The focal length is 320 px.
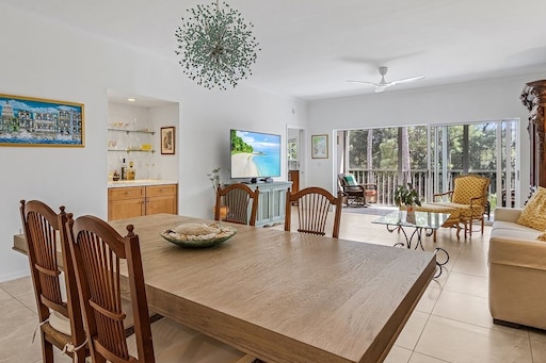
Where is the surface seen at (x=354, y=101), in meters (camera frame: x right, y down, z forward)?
(1.89, -1.86, 7.45)

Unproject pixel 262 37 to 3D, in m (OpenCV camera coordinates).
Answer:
(-0.12, -1.75, 3.86)

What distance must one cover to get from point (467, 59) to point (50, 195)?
5.72 meters

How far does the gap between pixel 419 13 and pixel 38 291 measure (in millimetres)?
3814

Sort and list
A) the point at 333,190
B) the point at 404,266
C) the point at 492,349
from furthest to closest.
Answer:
the point at 333,190
the point at 492,349
the point at 404,266

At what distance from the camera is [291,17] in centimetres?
333

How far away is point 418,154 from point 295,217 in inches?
141

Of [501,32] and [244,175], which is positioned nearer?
[501,32]

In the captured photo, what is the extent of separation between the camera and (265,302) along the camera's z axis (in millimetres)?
1026

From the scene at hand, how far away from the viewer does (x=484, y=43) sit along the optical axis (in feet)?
13.4

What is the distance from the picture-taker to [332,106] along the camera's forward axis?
780 centimetres

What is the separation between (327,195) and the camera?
7.13 ft

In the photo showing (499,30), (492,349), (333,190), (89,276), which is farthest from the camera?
(333,190)

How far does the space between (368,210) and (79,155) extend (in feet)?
20.8

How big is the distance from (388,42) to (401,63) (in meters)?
0.98

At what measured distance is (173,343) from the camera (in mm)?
1260

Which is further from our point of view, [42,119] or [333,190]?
[333,190]

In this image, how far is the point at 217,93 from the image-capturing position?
5.43 m

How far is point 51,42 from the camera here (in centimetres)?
340

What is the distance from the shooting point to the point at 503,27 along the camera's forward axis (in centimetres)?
359

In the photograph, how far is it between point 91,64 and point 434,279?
4.46m

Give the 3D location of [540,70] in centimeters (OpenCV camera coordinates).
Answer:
(445, -185, 536)

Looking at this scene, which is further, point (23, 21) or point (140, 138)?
point (140, 138)
